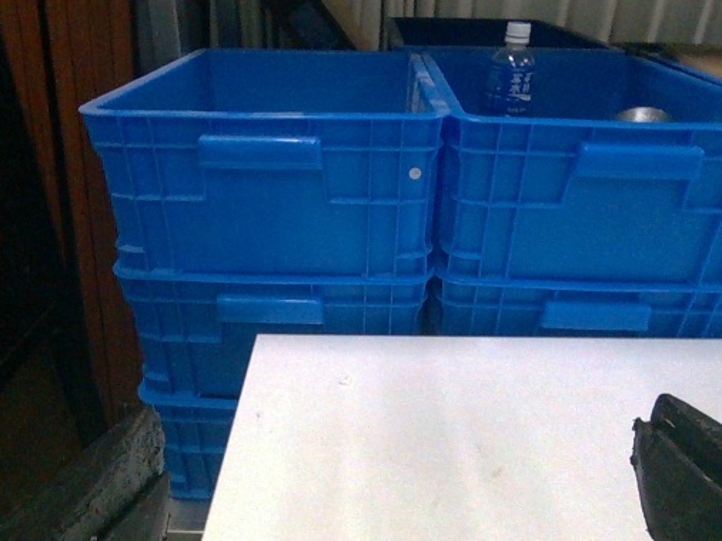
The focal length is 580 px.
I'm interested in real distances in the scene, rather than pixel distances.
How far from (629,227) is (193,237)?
0.403m

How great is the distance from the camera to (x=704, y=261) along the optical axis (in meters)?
0.547

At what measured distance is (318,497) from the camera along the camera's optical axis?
390 millimetres

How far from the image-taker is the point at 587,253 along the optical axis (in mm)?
547

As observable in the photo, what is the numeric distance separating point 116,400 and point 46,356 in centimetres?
16.6

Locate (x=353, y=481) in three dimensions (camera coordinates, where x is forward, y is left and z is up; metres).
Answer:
(0.403, 0.006, -0.150)

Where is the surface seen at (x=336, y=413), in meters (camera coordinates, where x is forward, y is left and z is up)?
(0.469, 0.021, -0.117)

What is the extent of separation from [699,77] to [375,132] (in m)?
0.477

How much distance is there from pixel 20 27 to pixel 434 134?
2.241 feet

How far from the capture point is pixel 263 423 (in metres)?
0.456

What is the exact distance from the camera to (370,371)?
0.518m

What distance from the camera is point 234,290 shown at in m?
0.560

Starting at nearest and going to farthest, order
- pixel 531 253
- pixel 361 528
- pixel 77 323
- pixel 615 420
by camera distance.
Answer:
pixel 361 528 < pixel 615 420 < pixel 531 253 < pixel 77 323

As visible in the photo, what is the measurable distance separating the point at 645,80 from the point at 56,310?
39.11 inches

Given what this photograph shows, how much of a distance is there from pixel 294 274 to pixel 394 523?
10.25 inches

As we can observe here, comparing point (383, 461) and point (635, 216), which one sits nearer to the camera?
point (383, 461)

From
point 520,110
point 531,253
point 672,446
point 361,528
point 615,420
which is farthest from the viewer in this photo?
point 520,110

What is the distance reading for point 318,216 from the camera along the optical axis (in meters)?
0.527

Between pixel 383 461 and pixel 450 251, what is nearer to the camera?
pixel 383 461

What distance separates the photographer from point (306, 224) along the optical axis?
531 mm

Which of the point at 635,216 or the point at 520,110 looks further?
the point at 520,110

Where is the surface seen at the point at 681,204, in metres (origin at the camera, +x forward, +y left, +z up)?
(0.519, -0.286, 0.059)

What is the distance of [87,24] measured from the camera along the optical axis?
0.829m
